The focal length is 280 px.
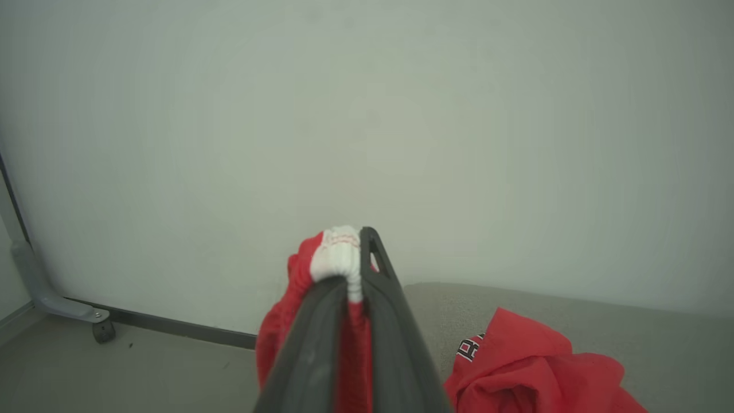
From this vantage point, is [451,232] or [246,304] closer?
[451,232]

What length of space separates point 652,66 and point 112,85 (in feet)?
2.935

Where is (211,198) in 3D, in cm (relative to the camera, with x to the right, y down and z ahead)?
(-31.6, -6.0, 56.7)

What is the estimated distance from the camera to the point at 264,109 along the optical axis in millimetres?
487

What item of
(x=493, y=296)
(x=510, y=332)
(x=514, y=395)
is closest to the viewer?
(x=514, y=395)

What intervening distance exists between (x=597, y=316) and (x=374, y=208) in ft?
1.355

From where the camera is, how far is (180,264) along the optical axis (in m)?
0.643

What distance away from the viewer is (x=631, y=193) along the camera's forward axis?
0.454 m

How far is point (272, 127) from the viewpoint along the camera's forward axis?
19.60 inches

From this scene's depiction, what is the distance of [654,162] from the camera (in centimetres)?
43.0

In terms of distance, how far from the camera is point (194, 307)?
0.693 metres

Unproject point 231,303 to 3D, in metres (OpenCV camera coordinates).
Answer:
(-0.326, 0.180, 0.671)

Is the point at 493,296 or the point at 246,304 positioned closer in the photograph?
the point at 493,296

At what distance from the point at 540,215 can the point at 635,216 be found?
15.5 centimetres

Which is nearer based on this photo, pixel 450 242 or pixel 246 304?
pixel 450 242

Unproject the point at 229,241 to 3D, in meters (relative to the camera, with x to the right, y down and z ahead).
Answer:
(-0.298, 0.027, 0.602)

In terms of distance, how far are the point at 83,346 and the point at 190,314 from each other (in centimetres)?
27.0

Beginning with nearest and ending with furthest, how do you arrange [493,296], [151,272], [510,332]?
[510,332] < [493,296] < [151,272]

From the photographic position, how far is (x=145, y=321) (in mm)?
726

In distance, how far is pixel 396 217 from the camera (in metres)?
0.534

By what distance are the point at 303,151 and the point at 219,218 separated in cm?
23.9

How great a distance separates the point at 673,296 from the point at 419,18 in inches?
27.17

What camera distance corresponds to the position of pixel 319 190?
1.748 feet
